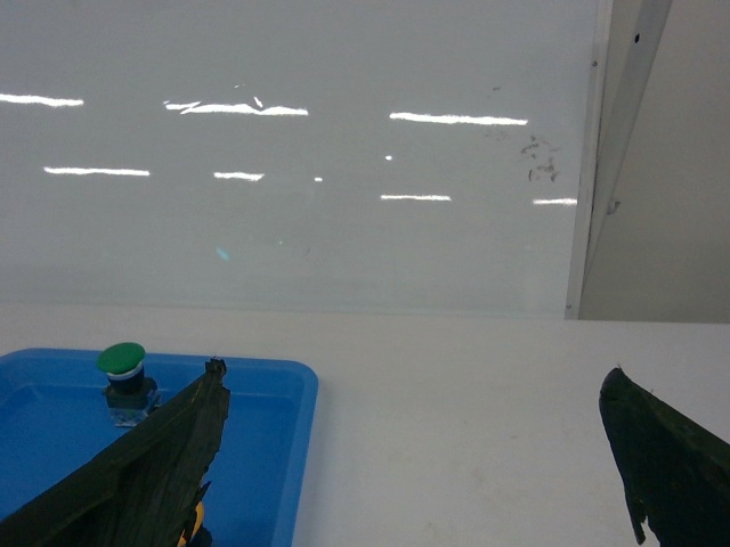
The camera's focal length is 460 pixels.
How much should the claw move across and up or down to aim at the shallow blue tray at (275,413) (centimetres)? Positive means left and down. (10.9, 26.0)
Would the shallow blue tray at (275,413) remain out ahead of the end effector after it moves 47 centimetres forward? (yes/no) no
